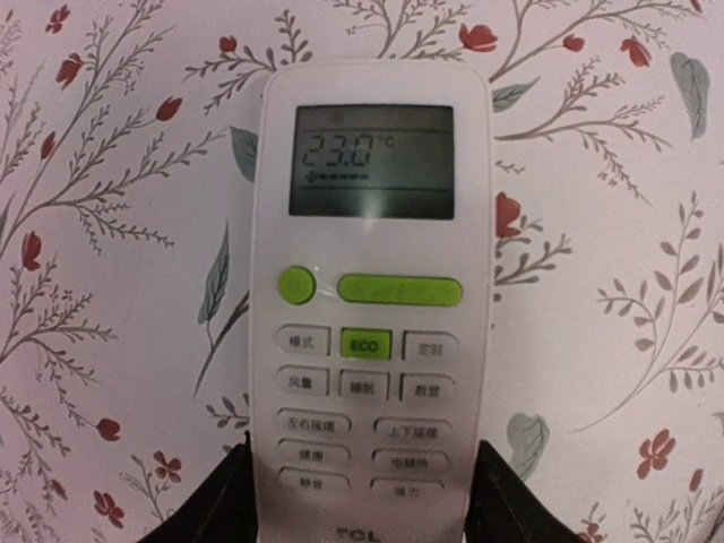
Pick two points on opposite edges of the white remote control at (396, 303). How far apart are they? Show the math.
Real span ≈ 5.2 cm
Edges: (251, 299), (489, 306)
Span in pixels = sqrt((489 - 251)^2 + (306 - 299)^2) = 238 px
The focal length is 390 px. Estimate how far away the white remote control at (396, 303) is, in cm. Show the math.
Depth = focal length * real span / span in pixels = 390 * 5.2 / 238 = 8.5 cm
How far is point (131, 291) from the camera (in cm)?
10.7
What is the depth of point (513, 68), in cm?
9.5
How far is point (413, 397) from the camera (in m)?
0.080
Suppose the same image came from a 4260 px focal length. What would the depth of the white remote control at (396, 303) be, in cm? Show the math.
Depth = focal length * real span / span in pixels = 4260 * 5.2 / 238 = 93.1 cm
